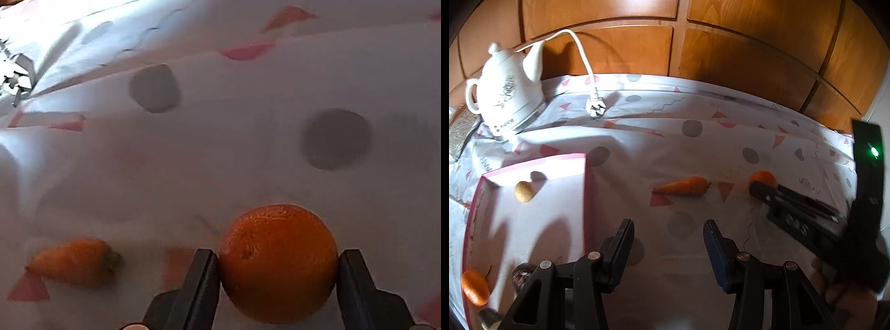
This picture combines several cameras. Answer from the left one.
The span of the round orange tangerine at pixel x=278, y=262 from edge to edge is 36 millimetres.
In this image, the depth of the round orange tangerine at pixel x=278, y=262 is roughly 108 millimetres.
